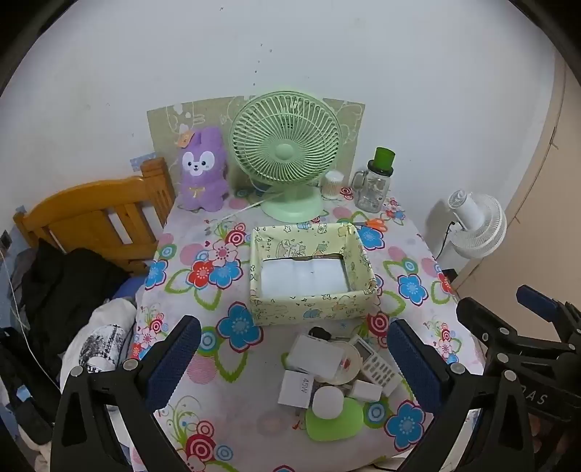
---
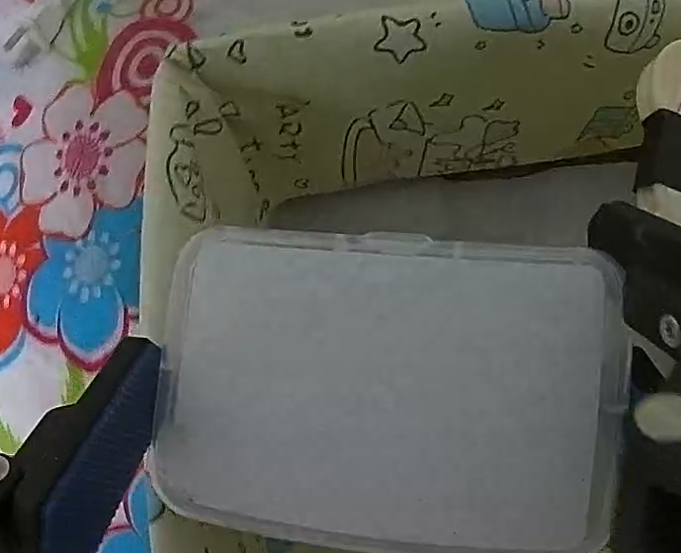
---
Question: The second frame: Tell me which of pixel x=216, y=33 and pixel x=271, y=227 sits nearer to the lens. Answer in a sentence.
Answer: Of pixel x=216, y=33 and pixel x=271, y=227, the camera is closer to pixel x=271, y=227.

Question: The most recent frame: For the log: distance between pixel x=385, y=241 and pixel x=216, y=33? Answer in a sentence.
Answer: The distance separating pixel x=385, y=241 and pixel x=216, y=33 is roughly 7.8 inches.

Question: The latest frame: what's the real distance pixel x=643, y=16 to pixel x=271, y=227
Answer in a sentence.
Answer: The distance of pixel x=643, y=16 from pixel x=271, y=227 is about 5.6 inches.

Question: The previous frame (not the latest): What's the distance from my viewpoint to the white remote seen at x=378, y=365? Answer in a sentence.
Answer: The distance between the lens and the white remote seen at x=378, y=365 is 12.5 inches.

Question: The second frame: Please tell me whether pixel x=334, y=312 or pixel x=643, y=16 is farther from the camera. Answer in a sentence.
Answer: Of the pair pixel x=334, y=312 and pixel x=643, y=16, the one farther out is pixel x=643, y=16.

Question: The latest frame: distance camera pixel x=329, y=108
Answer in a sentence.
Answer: Relative to the camera, pixel x=329, y=108 sits at a depth of 6.5 inches.

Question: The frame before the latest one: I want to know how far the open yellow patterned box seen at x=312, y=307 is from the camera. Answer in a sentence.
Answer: The z-distance from the camera to the open yellow patterned box seen at x=312, y=307 is 12.9 inches.

